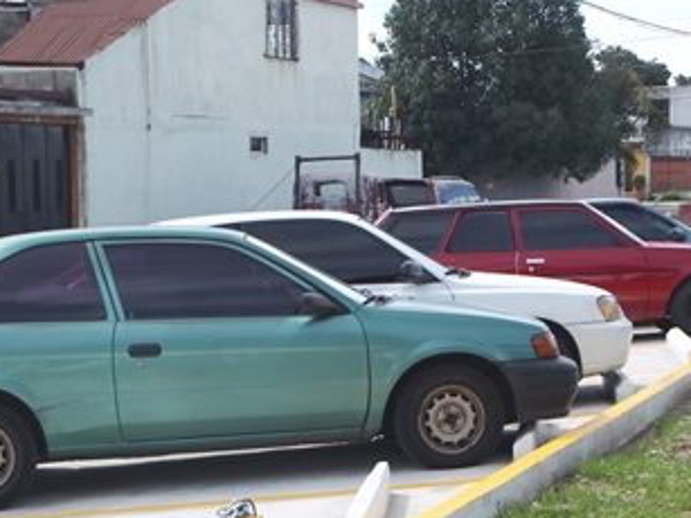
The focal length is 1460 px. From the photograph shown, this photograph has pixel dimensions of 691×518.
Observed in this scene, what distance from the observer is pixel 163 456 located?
8749mm

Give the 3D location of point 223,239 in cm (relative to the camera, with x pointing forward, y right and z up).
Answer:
(866, -72, 11)

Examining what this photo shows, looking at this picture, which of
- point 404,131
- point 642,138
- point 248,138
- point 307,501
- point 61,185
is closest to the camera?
point 307,501

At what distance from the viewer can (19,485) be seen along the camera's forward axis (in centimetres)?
822

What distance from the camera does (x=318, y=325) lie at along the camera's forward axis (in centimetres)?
852

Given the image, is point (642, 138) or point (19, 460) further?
point (642, 138)

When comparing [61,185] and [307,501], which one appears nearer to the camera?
[307,501]

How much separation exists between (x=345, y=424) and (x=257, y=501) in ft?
2.46

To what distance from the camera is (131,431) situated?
8270 mm

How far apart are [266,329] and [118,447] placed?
1078 millimetres

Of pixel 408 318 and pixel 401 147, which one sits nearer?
pixel 408 318

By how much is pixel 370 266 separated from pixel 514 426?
1711 millimetres

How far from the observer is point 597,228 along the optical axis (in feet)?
48.6

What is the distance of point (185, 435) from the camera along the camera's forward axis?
27.3 feet

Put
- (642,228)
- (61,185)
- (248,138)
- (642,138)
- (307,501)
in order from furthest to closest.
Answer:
(642,138)
(248,138)
(61,185)
(642,228)
(307,501)

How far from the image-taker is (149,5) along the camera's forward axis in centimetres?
2965

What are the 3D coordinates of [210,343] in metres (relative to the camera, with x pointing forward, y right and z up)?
(8.34, -0.77, -0.48)

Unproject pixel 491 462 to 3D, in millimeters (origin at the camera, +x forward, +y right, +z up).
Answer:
(8926, 903, -1256)

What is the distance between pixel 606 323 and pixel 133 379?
4.21 m

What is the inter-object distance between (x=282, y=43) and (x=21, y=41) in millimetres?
7013

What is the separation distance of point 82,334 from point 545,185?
154 feet

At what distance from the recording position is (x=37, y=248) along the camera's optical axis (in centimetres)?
855

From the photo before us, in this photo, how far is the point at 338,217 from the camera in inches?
433
